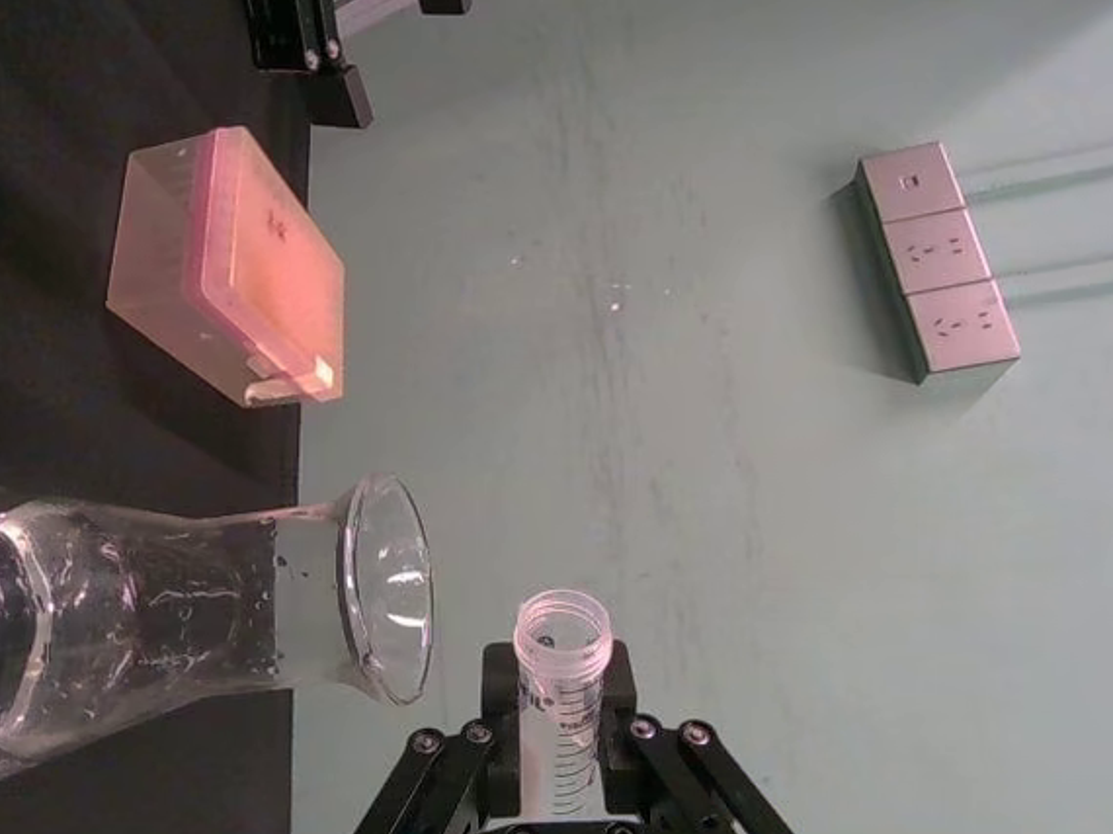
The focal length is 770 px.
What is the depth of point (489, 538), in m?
0.78
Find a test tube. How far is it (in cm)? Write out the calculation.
Position in the image: (565, 639)
Edge pixels: (520, 705), (600, 705)
Size in the image = 600 - 520 = 80 px
Actual size: about 1.5 cm
Depth = focal length * actual size / size in the image = 770 * 1.5 / 80 = 14.4 cm
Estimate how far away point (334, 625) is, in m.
0.13
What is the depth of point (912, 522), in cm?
70.6
